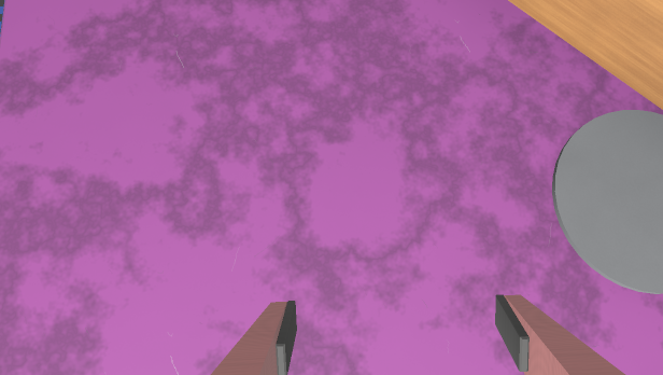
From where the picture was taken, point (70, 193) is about 11.2 inches away.
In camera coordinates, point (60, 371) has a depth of 10.3 inches.
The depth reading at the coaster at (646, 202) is 10.9 inches.
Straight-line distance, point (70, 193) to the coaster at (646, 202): 11.5 inches.
